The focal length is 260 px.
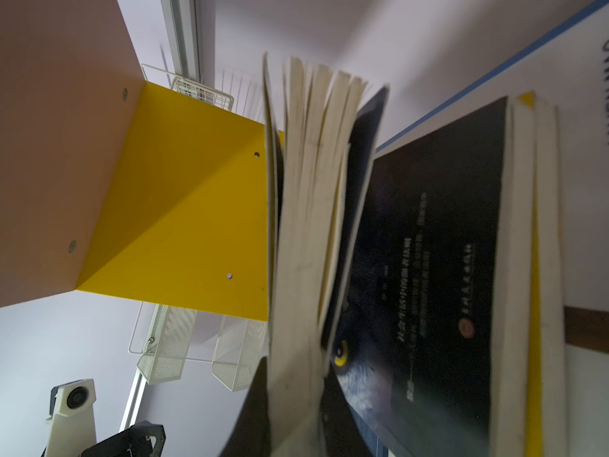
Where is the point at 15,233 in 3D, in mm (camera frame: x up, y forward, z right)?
(-2, 135, -161)

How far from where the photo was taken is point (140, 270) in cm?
23.5

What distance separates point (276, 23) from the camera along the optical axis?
277 millimetres

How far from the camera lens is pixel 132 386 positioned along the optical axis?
61.3 centimetres

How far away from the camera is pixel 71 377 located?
580mm

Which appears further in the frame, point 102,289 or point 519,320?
point 102,289

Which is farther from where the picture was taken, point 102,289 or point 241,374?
point 241,374

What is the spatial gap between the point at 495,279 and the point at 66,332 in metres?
0.824

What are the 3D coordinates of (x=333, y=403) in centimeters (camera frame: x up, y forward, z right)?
(-4.4, 7.0, 0.7)

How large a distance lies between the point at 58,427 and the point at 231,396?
1.512 ft

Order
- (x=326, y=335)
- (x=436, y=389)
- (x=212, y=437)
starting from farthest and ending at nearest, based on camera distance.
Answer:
(x=212, y=437) > (x=436, y=389) > (x=326, y=335)

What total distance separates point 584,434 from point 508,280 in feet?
0.160

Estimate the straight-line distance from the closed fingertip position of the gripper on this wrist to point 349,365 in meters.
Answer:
0.087

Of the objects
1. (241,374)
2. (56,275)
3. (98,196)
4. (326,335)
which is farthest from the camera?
(241,374)

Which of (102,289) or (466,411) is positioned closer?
(466,411)

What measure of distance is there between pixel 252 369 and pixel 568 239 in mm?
607

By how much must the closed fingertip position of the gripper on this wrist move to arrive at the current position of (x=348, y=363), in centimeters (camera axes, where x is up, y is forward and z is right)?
(-3.3, 7.4, 3.3)

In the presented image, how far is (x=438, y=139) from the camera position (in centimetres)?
12.4

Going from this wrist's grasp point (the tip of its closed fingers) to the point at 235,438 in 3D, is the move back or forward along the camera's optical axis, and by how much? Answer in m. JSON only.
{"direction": "back", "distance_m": 0.035}

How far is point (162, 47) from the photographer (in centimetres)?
33.3

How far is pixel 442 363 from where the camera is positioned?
106mm

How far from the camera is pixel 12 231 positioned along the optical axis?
5.21 inches

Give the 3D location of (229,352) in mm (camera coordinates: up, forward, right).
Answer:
(-302, 669, -198)

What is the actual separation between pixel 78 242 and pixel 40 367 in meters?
0.620

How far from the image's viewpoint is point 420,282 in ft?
0.406

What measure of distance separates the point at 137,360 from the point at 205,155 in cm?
60.2

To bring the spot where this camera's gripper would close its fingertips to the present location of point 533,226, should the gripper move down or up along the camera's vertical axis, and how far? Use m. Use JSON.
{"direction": "up", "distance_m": 0.049}
